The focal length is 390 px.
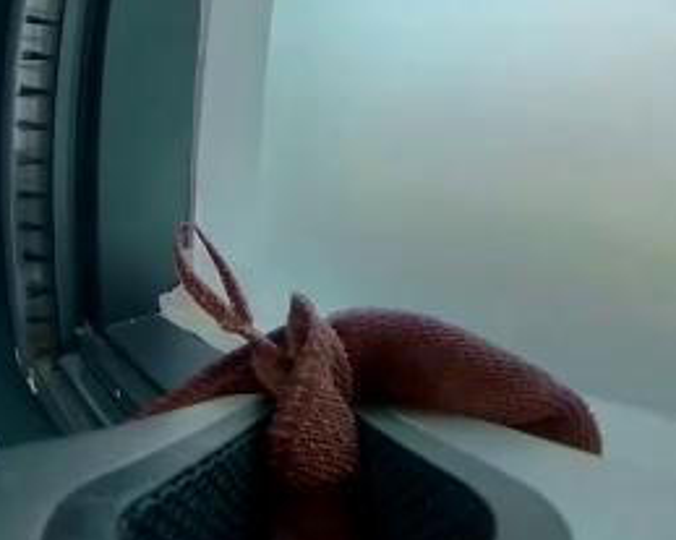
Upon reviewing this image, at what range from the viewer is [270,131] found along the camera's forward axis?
0.512ft

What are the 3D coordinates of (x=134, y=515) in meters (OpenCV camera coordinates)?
(-0.033, 0.042, 0.057)

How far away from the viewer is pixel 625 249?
9.3 cm

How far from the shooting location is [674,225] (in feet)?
0.276

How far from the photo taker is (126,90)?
5.80 inches

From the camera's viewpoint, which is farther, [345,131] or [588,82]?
[345,131]

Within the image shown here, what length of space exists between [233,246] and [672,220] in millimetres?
167

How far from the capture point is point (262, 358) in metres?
0.105

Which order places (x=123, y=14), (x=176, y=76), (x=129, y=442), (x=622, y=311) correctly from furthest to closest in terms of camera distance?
(x=176, y=76) → (x=123, y=14) → (x=622, y=311) → (x=129, y=442)

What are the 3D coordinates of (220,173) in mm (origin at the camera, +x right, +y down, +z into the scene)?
(-56, -45, 179)

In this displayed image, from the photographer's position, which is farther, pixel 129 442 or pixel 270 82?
pixel 270 82

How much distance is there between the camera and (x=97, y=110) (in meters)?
0.142

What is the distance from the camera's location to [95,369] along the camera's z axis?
0.159m

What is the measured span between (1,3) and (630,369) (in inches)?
10.85

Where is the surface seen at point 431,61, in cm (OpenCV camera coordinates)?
(3.0, -6.5, 11.1)

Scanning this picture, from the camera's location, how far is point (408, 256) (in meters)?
0.131

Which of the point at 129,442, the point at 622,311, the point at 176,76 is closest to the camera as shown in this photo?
the point at 129,442

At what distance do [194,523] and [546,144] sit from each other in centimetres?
12.5

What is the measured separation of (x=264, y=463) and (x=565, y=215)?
103 millimetres

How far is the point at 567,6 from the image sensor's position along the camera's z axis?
85 millimetres

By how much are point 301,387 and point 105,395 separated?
0.354 feet

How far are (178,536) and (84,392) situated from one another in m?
0.113

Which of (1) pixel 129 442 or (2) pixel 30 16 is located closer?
(1) pixel 129 442
